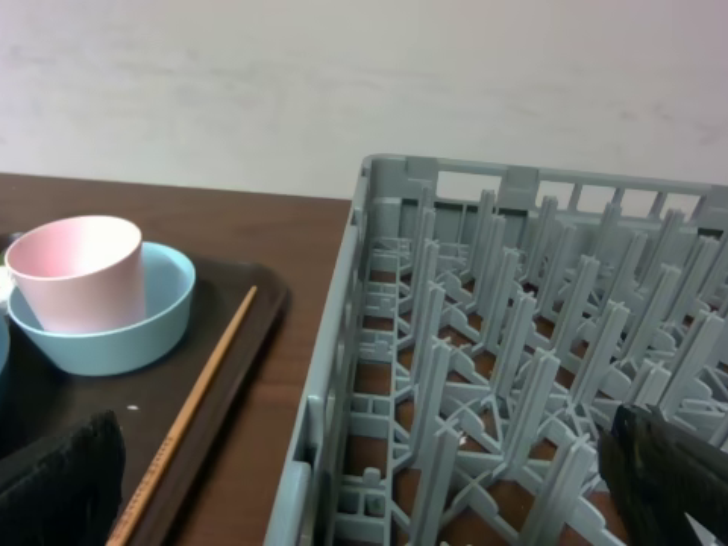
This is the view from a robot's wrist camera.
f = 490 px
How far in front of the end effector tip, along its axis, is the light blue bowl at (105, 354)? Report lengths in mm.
Looks like 186 mm.
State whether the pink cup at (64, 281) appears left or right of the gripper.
Left, judging by the image.
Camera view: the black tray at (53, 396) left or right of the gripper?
Left, that's it.
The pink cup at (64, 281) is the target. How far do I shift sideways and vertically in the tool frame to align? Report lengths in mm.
The in-plane displacement from the gripper axis to the pink cup at (64, 281) amounts to 164 mm to the left and 48 mm down.
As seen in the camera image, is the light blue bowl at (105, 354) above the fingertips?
Yes.
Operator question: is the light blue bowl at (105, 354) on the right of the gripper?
no
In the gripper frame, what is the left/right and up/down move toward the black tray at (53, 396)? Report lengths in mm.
The alignment correction needed for the black tray at (53, 396) in the tool frame is 192 mm to the left and 130 mm down.
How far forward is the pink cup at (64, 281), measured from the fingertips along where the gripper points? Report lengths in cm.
I'd say 17.3 cm.
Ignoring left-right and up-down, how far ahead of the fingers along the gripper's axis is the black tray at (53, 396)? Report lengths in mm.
175 mm in the pointing direction.
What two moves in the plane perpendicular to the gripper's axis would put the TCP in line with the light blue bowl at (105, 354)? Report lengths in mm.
Go 158 mm to the left and 105 mm down.
